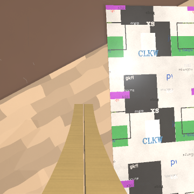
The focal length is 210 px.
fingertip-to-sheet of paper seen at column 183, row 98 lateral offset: Right: 11.6 cm.
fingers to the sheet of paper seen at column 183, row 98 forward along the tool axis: 9.8 cm.
